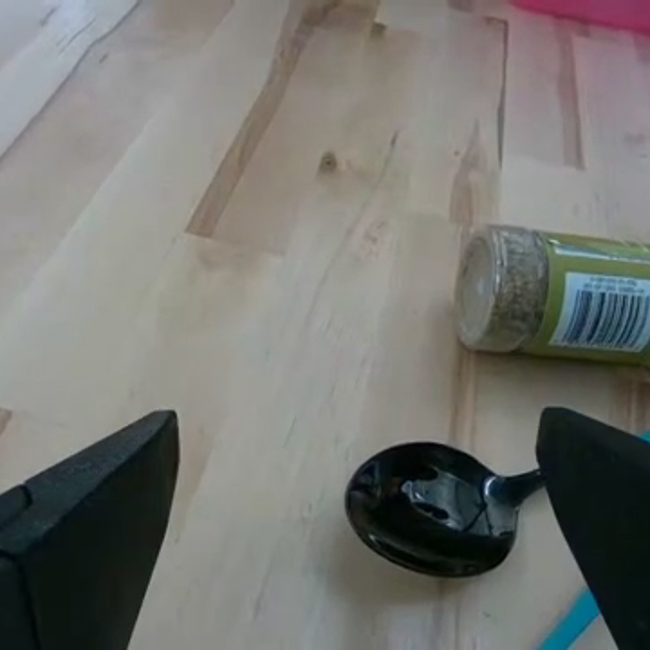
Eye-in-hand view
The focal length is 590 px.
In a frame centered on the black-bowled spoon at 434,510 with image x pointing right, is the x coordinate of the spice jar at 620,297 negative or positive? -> positive
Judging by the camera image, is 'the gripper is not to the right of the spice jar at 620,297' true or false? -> true
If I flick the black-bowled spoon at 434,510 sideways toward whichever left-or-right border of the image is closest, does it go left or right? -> right
